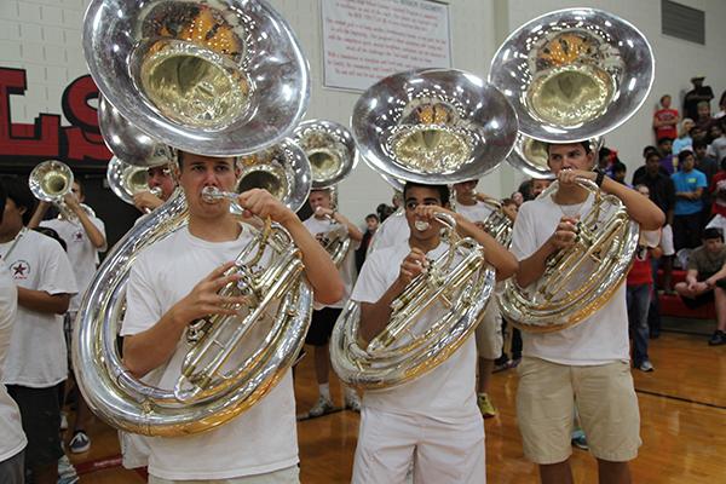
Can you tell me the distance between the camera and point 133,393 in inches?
52.5

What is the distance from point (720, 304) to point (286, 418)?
17.4 ft

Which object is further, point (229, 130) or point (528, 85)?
point (528, 85)

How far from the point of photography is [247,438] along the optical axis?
137 centimetres

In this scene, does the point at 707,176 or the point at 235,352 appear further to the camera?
the point at 707,176

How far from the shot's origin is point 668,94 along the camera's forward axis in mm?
10023

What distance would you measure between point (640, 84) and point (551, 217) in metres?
0.70

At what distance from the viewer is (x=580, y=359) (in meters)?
2.06

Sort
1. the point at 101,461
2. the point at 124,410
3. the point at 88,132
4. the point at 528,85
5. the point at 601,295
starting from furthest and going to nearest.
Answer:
the point at 88,132 → the point at 101,461 → the point at 528,85 → the point at 601,295 → the point at 124,410

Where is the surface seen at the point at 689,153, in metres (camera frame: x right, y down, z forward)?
(3.95, -1.08, 7.29)

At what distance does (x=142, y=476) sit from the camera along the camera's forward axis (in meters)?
3.04

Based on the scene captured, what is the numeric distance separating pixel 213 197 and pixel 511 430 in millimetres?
2656

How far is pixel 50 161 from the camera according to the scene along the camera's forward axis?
4.32 metres

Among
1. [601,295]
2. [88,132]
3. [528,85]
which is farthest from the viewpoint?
[88,132]

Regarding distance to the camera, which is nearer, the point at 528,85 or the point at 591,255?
the point at 591,255

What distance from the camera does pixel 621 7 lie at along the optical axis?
30.6 feet

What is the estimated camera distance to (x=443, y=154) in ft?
7.15

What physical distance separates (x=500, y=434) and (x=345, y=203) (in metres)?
3.67

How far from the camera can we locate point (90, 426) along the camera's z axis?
387 cm

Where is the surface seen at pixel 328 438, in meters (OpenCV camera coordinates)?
(-0.20, 1.14, 3.50)

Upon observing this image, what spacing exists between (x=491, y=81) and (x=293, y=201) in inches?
41.1

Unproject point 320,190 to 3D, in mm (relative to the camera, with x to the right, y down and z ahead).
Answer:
(-250, -299, 3498)

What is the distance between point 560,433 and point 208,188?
1471 millimetres
